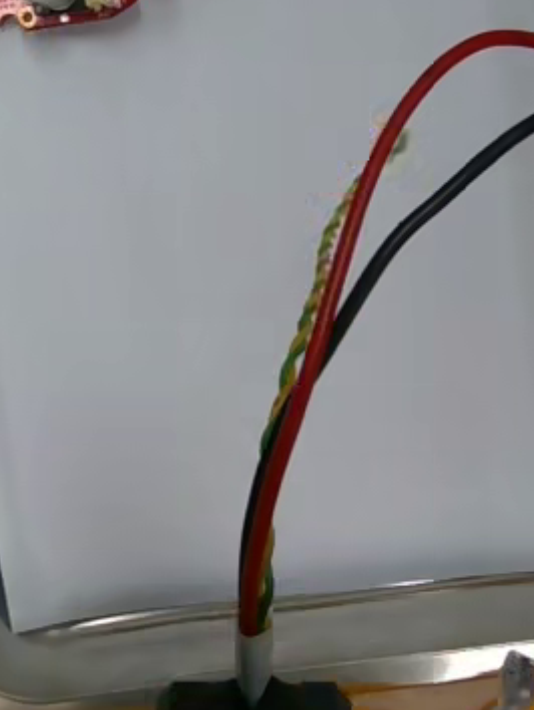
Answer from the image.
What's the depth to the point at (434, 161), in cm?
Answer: I'd estimate 24.7 cm.
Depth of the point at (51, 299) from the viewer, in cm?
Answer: 25.9 cm.
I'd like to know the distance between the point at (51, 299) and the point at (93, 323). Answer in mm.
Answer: Best guess: 16 mm.
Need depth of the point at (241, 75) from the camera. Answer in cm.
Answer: Around 24.1 cm.
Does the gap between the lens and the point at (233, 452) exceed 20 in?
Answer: No.
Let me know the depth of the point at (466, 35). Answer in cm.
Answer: I'd estimate 23.8 cm.
